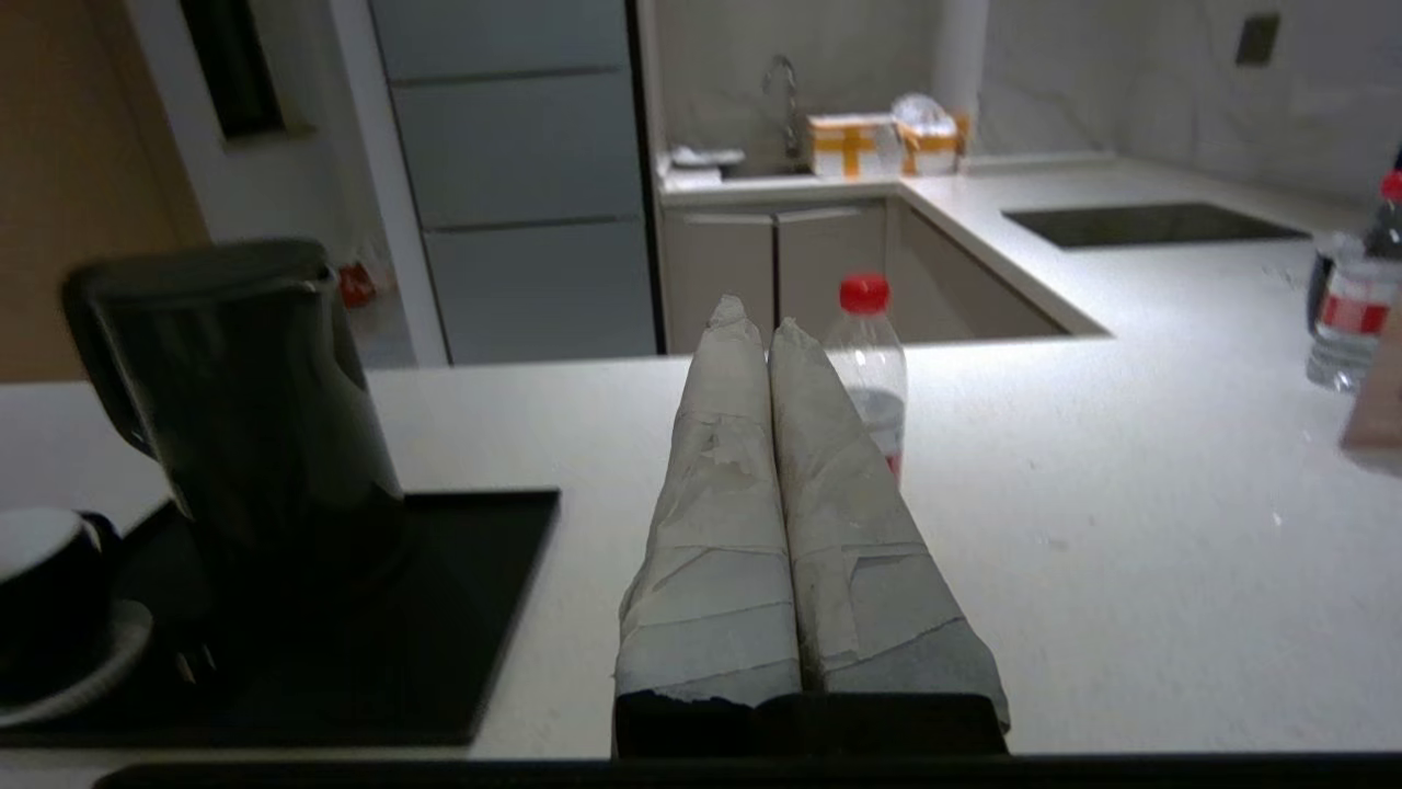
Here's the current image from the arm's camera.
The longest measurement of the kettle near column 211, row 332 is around 25 centimeters.
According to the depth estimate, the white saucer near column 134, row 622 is 46 centimeters from the camera.
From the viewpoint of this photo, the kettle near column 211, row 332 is 40 centimeters away.
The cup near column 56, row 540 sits 42 centimeters from the camera.
